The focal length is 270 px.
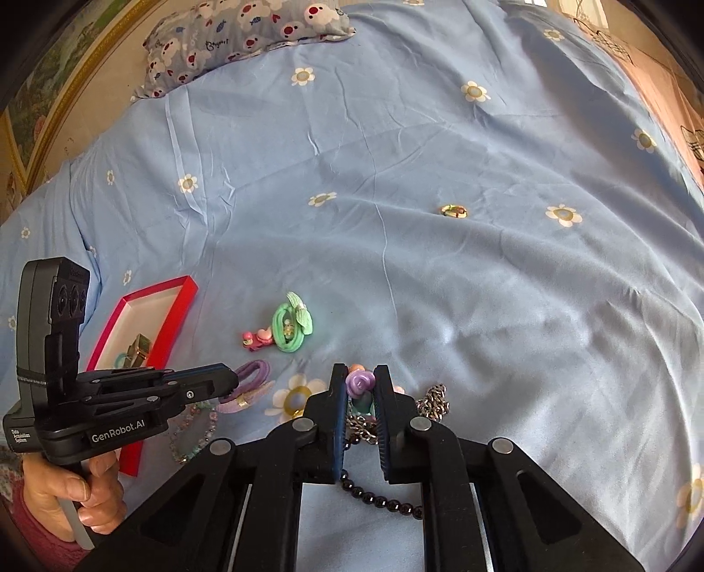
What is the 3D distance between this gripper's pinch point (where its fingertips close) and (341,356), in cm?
8.1

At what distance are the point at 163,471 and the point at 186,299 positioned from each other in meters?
0.237

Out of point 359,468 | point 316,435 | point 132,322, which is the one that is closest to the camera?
point 316,435

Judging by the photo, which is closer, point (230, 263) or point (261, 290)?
point (261, 290)

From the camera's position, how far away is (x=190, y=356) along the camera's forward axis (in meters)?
0.267

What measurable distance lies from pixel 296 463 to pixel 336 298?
0.639ft

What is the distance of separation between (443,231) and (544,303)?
12.1cm

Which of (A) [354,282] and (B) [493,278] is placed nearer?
(B) [493,278]

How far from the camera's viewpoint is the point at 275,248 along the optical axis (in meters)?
0.329

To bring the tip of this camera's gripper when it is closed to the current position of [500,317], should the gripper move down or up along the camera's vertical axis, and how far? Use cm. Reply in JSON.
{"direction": "up", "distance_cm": 2.5}

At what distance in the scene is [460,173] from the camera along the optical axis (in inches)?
13.24

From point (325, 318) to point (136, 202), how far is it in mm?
645

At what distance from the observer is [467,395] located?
153mm

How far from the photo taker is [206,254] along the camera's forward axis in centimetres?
43.4

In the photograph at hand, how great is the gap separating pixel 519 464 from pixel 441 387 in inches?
4.38

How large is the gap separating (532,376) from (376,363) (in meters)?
0.110

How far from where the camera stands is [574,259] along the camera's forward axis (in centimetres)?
17.3

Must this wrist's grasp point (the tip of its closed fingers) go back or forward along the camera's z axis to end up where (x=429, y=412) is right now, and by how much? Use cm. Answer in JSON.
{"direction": "forward", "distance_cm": 2.3}

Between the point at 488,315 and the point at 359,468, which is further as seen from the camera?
the point at 488,315

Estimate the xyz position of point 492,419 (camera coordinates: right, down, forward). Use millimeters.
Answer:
(79, 69, 134)

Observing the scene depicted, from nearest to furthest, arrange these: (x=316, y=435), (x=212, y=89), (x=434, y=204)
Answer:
(x=316, y=435)
(x=434, y=204)
(x=212, y=89)

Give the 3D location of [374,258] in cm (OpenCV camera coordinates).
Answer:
(1.6, -4.2, 25.7)

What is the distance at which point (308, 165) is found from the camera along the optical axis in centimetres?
43.9

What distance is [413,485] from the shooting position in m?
0.126

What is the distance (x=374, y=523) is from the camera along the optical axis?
4.41 inches

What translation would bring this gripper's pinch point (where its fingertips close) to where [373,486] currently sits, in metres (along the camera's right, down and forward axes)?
(0.008, 0.071, 0.002)

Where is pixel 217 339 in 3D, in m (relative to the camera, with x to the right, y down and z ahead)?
(-0.158, 0.041, 0.273)
